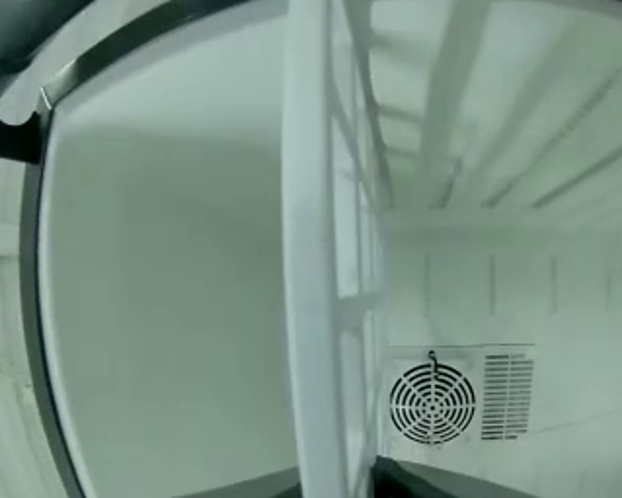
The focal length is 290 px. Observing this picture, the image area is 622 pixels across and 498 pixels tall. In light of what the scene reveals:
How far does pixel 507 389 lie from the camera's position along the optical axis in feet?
0.68

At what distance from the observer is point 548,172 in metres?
0.14

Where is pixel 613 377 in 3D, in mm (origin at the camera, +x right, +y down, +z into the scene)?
(291, 110, 175)

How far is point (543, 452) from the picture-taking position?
18.3 cm

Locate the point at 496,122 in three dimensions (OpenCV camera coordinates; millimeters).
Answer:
(75, -58, 110)

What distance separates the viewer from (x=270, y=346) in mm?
230

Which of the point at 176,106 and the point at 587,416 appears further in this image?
the point at 587,416

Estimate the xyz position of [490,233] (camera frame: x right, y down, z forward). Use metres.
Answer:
(0.155, -0.019, 0.232)

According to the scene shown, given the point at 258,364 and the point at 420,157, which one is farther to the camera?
the point at 258,364

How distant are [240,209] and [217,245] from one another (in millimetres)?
27

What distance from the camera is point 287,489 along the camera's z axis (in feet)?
0.22

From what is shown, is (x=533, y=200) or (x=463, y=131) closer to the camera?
(x=463, y=131)

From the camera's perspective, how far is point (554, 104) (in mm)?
86

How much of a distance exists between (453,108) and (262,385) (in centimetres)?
22.1

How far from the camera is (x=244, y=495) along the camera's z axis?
0.207 feet

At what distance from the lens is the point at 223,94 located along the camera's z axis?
119 mm

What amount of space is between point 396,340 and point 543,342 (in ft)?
0.45

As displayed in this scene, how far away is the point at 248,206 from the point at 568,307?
280 mm

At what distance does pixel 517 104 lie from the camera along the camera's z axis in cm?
9.2

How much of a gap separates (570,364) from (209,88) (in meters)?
0.33

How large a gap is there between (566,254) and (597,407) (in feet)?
0.52
